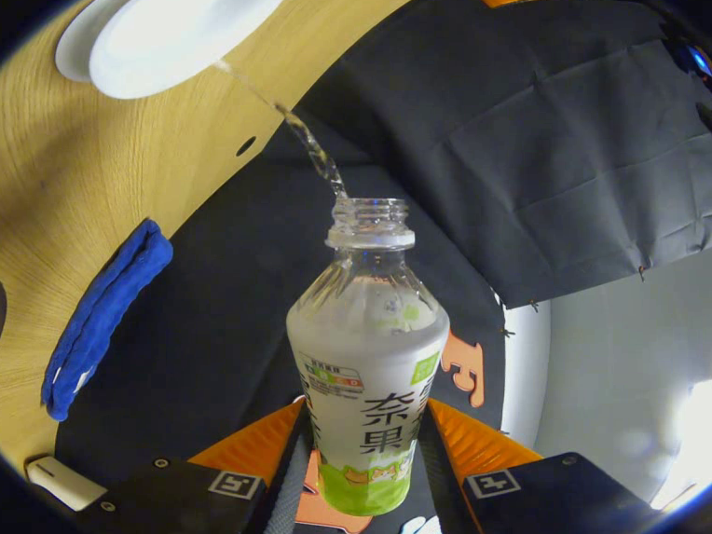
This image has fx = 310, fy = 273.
<question>Please compare pixel column 391, row 76 and pixel column 574, row 236 and say which is nearer to the camera.</question>
<answer>Pixel column 391, row 76.</answer>
<question>How far away from the viewer does pixel column 270, row 258 sit? A rough figure will do.</question>
<answer>57 cm.</answer>
<question>Which is nearer in depth, pixel column 358, row 92 or pixel column 431, row 154?</question>
<answer>Pixel column 358, row 92.</answer>
<question>If you measured from the camera, would pixel column 303, row 324 or pixel column 152, row 198 be closer?</question>
<answer>Pixel column 303, row 324.</answer>
